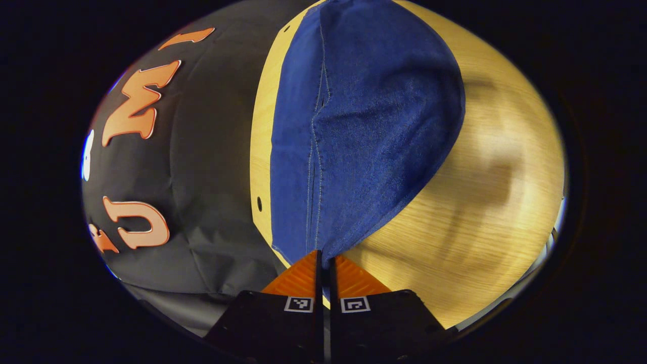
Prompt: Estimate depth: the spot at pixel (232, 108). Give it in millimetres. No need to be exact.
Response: 534mm

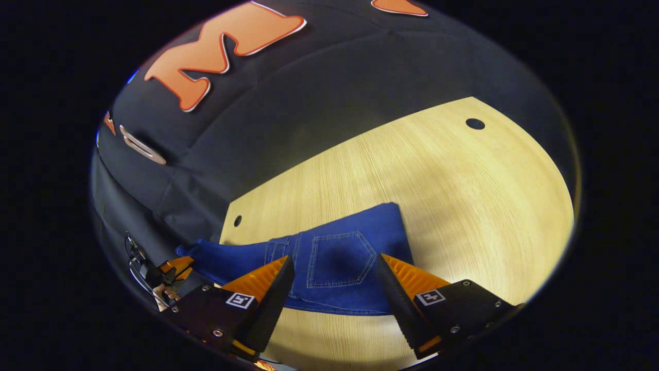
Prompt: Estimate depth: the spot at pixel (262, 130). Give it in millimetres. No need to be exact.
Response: 381mm

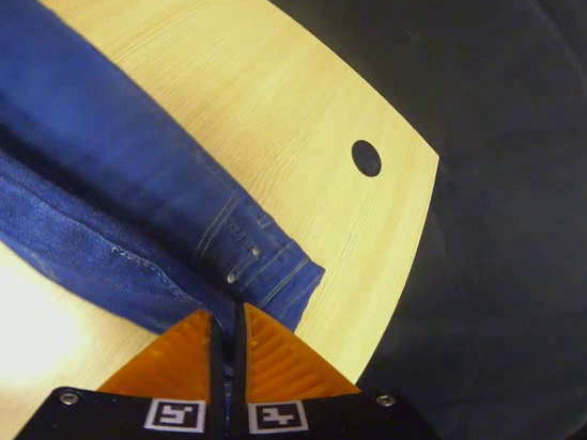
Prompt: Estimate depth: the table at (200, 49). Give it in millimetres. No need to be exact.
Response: 298mm

